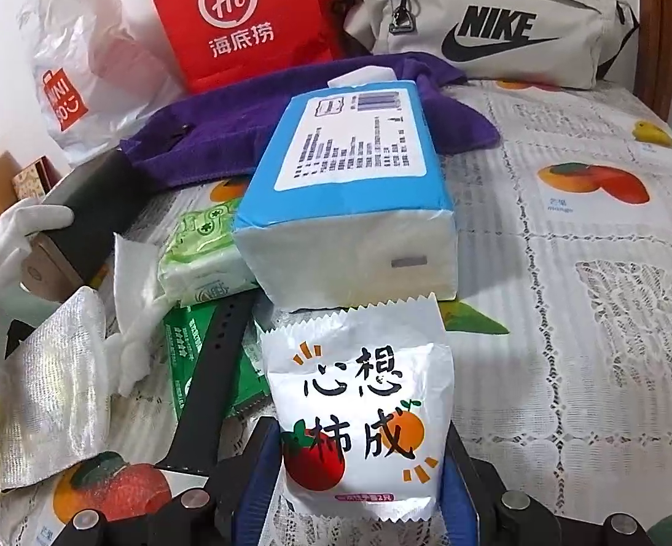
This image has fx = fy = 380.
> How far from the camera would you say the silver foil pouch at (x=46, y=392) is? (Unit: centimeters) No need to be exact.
14
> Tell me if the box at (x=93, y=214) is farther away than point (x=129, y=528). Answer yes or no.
yes
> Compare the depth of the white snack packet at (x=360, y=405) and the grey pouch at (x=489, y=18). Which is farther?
grey pouch
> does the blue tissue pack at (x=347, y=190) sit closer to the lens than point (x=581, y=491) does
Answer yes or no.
no
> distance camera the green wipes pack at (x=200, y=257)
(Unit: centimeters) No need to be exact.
18
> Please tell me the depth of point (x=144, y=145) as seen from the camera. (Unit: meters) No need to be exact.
0.37
